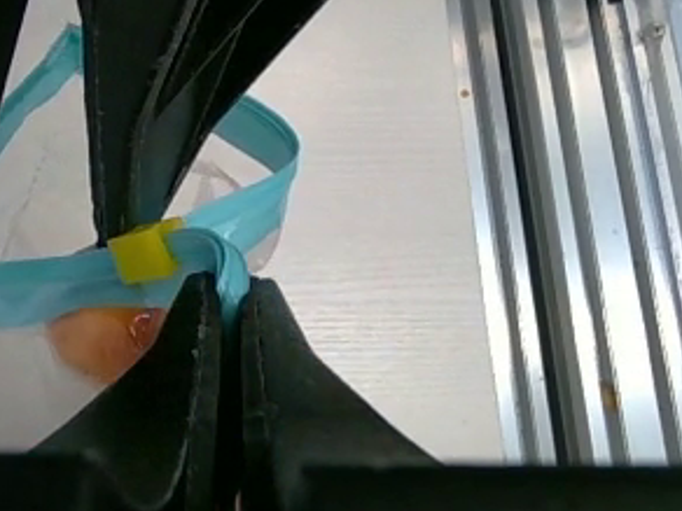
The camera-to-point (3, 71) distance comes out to 17.2 centimeters.
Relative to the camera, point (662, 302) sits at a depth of 47.8 centimeters.
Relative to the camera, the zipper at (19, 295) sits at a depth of 17.0 centimeters.
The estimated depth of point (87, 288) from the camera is 16.5 centimeters.
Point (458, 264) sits 45.2 centimeters from the camera.
